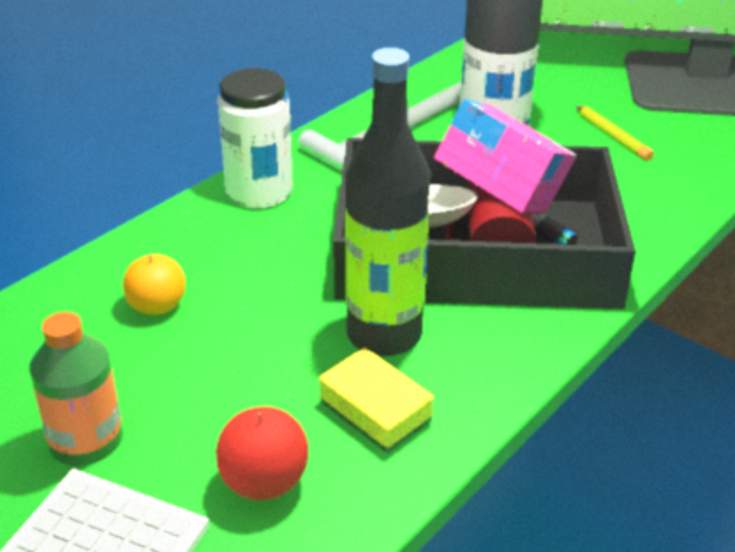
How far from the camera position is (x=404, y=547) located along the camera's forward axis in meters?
0.852

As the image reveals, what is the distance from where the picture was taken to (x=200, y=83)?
279.7 cm

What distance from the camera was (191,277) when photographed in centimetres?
111.6

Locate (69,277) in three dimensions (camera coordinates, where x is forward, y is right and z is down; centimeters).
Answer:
(111.5, -31.2, 0.1)

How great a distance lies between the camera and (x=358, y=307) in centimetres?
99.8

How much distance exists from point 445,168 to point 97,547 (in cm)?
58.8

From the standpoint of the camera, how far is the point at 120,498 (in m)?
0.865

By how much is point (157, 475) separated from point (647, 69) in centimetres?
93.9

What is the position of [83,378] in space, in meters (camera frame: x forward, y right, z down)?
(0.861, -0.228, 0.082)

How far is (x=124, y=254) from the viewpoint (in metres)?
1.147

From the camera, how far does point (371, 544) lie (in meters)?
0.850

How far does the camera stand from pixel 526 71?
1.216m
